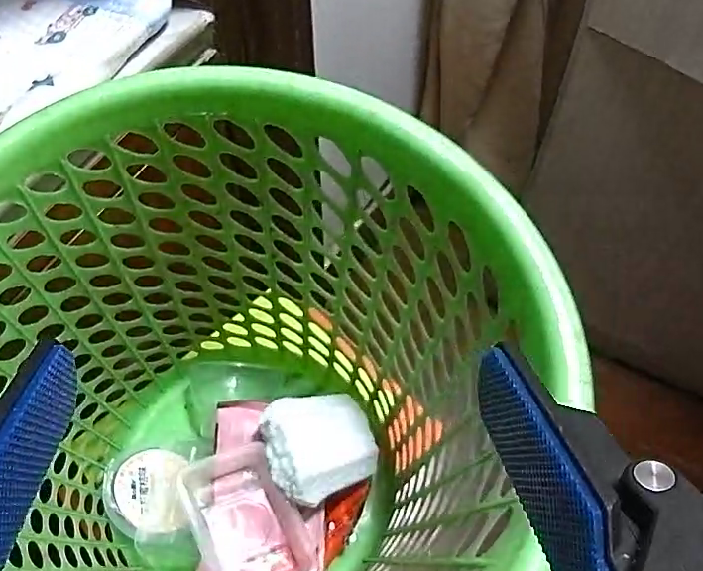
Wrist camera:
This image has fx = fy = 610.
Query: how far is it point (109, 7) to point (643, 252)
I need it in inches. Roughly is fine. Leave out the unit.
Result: 23
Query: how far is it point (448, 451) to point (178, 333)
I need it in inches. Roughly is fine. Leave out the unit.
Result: 8
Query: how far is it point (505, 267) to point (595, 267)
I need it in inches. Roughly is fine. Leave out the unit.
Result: 22
